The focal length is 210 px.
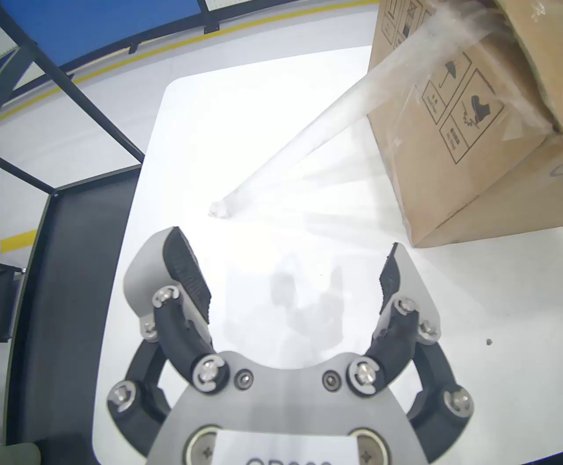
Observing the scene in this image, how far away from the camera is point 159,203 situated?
0.299m

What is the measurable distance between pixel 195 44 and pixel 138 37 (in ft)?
1.701

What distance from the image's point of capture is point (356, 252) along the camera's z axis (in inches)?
9.21

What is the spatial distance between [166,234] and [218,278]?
0.158 meters

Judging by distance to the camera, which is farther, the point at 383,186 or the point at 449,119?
the point at 383,186

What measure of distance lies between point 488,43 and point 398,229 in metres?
0.171

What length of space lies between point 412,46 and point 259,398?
213 millimetres

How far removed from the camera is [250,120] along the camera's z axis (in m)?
0.334

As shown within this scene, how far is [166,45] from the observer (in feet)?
5.299

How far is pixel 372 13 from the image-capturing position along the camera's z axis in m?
1.443

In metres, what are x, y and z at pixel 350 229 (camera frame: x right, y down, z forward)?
(0.075, -0.004, 0.244)

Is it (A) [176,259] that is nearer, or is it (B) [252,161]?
(A) [176,259]

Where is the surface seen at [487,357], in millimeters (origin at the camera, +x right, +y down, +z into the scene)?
(188, 117, 180)

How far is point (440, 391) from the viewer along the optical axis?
0.205 ft

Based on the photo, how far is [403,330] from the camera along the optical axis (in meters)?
0.073

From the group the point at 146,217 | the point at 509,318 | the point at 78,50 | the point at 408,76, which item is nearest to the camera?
the point at 408,76

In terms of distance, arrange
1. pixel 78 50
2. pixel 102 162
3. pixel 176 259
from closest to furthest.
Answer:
pixel 176 259 → pixel 102 162 → pixel 78 50

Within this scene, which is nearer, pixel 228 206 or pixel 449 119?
pixel 449 119

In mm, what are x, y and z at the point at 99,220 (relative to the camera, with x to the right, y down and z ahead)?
(-505, -33, 544)

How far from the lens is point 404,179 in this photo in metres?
0.226

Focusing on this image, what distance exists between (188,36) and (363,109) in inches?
89.92

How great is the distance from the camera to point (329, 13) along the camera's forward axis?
1508 millimetres

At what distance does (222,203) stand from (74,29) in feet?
7.913
